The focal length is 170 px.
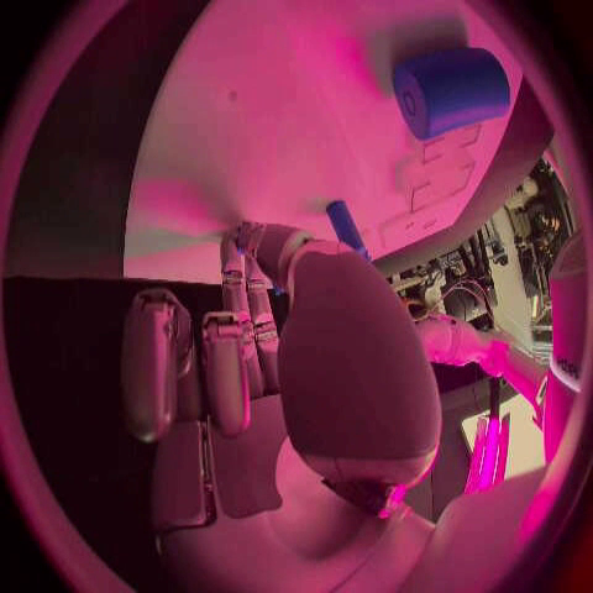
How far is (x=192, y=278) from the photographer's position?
19.6 cm

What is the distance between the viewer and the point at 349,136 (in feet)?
0.26

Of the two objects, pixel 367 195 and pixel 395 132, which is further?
pixel 367 195

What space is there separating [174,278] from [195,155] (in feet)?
0.51

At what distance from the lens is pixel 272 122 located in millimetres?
65

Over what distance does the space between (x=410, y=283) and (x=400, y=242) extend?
1538 millimetres

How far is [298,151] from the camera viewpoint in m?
0.08

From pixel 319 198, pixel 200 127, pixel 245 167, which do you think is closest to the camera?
pixel 200 127

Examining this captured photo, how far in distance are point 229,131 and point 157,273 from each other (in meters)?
0.16

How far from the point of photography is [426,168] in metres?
0.09

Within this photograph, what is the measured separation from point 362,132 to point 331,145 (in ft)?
0.07

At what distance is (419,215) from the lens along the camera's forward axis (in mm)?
173

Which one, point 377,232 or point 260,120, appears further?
point 377,232

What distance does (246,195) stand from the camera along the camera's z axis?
0.346ft

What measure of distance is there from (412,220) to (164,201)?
26.6cm

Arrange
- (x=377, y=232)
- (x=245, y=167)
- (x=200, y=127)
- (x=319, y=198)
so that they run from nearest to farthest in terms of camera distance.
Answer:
(x=200, y=127) → (x=245, y=167) → (x=319, y=198) → (x=377, y=232)

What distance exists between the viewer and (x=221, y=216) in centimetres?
11.6

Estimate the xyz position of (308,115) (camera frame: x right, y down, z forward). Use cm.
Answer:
(0.8, -7.2, 6.5)

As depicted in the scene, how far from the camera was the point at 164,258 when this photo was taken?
0.438ft

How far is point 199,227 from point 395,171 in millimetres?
165

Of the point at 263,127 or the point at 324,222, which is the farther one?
the point at 324,222

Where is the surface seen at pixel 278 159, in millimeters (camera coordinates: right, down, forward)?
(-9, -65, 86)

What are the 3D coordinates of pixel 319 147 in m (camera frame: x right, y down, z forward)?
(0.016, -0.071, 0.084)
